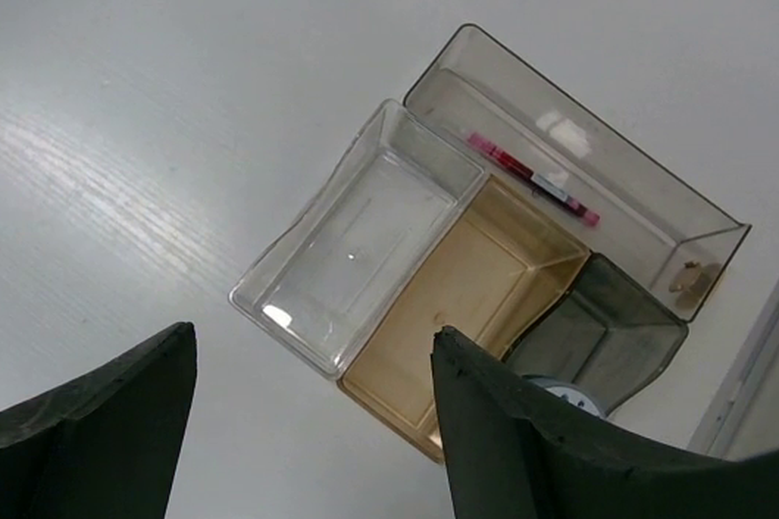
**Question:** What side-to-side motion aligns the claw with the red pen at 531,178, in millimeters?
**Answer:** right: 147 millimeters

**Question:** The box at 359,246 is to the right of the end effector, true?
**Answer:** yep

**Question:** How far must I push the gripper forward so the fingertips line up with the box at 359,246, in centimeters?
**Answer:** 19 centimeters

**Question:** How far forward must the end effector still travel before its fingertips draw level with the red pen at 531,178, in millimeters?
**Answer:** 236 millimeters

